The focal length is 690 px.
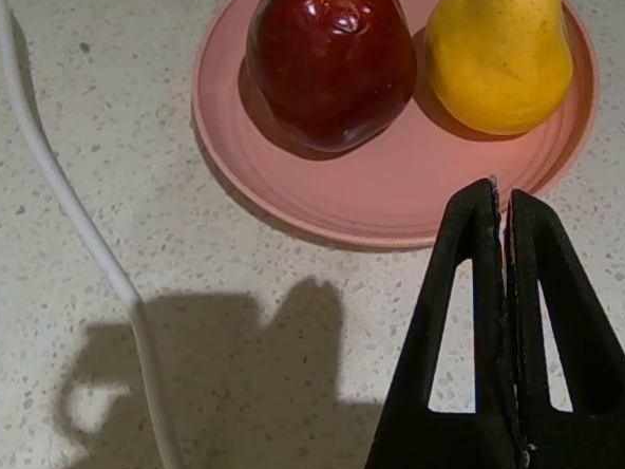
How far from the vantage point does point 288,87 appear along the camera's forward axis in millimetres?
291

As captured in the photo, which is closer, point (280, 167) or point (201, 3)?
point (280, 167)

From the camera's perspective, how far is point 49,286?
0.323 metres

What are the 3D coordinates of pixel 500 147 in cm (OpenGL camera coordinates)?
(9.3, 4.3, -33.0)

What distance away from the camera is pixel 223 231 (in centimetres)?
32.8

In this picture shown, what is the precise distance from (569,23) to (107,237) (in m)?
0.256

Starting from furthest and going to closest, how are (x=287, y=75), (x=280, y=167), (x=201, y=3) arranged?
(x=201, y=3), (x=280, y=167), (x=287, y=75)

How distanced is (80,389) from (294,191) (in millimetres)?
123

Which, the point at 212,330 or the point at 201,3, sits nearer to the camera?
the point at 212,330

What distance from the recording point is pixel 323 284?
31.0 centimetres

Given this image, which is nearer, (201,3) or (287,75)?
(287,75)

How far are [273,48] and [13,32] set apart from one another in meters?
0.185

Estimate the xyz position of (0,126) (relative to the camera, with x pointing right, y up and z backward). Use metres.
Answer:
(-0.151, 0.053, -0.369)

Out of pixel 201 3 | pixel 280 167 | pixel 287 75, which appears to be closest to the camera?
pixel 287 75

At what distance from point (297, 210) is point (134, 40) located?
146 mm

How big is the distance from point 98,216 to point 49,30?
0.410 feet

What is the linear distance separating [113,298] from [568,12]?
0.266m

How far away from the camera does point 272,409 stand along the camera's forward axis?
11.26 inches

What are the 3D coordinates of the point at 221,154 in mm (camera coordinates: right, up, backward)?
(-40, 36, -324)

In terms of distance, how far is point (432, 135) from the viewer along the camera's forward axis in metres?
0.336

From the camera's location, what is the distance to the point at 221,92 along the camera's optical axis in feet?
1.151

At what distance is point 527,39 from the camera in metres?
0.278

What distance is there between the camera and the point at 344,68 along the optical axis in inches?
11.04
